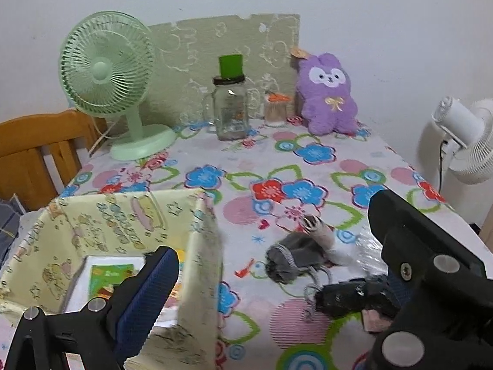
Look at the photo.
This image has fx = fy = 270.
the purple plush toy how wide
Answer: 0.119 metres.
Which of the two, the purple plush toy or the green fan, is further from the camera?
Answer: The purple plush toy.
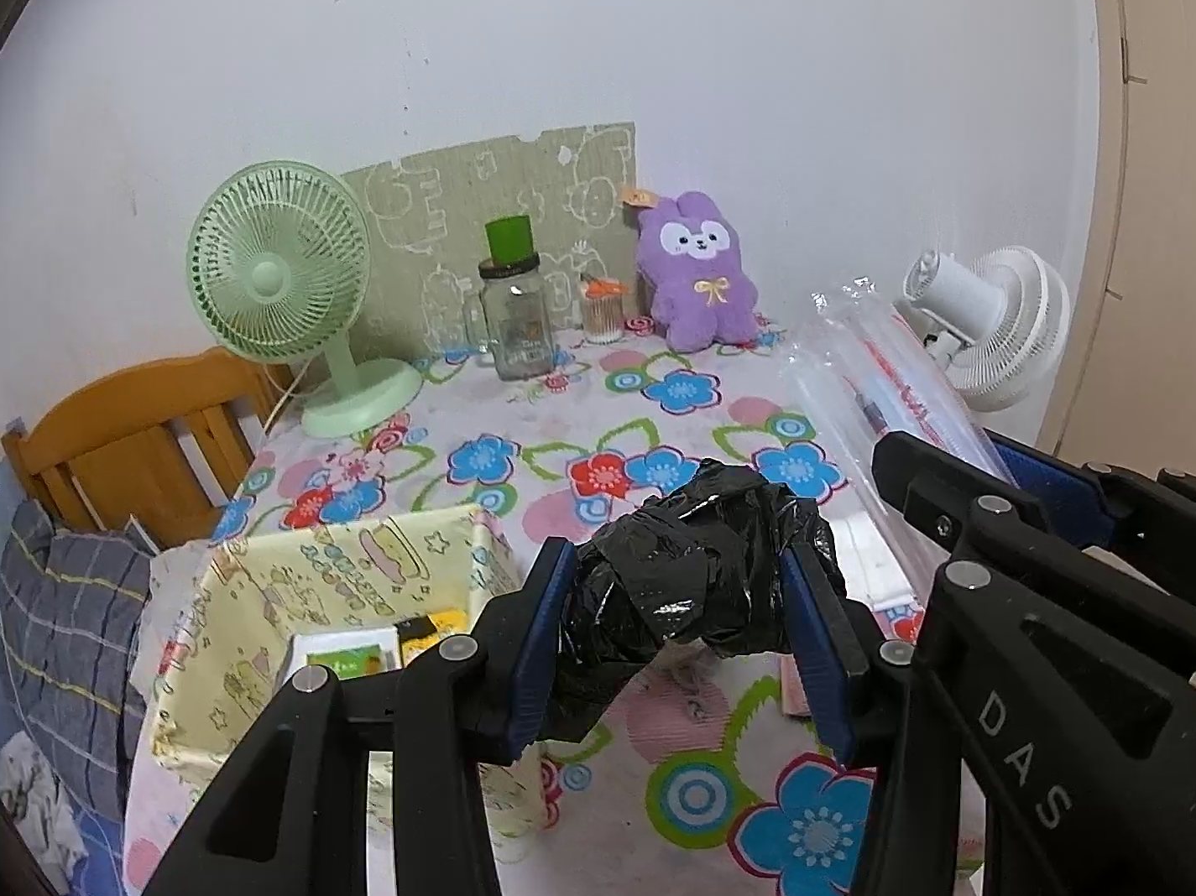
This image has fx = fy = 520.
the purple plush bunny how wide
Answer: 0.119 metres.
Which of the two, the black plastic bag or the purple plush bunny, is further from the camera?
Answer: The purple plush bunny.
